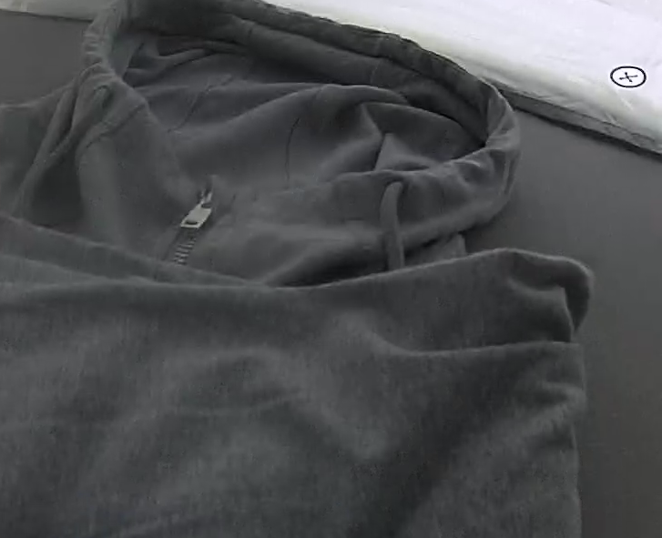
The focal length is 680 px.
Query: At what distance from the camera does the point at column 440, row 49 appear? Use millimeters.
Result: 480
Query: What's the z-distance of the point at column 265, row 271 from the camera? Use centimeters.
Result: 23.8
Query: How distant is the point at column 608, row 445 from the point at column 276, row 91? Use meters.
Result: 0.251
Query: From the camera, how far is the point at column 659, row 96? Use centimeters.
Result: 47.7
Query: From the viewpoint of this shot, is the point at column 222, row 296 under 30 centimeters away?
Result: Yes.
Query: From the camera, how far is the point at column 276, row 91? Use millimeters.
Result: 374
